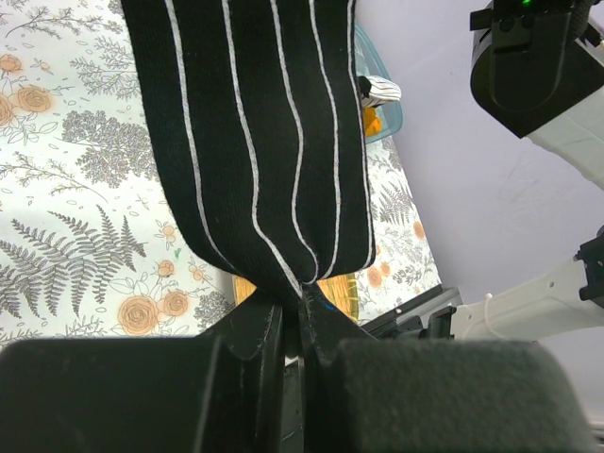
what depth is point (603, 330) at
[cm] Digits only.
65.4
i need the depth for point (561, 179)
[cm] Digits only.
66.6
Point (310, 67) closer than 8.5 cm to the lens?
No
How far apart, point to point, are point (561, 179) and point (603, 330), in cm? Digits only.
28.0
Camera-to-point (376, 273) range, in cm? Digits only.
65.4
